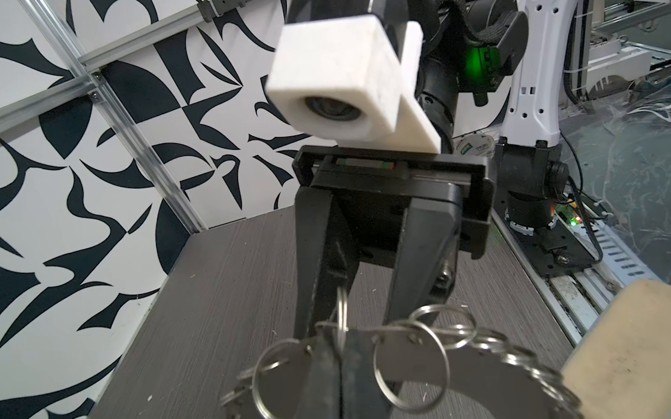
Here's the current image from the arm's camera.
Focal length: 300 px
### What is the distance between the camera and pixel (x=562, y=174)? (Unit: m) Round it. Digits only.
0.38

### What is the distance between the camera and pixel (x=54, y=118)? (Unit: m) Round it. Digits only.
0.58

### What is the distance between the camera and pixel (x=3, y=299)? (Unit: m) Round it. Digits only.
0.47

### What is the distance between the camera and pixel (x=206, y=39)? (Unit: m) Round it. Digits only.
0.61

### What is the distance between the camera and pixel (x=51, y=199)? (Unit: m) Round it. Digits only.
0.56

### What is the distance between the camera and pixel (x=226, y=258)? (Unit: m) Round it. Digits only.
0.71

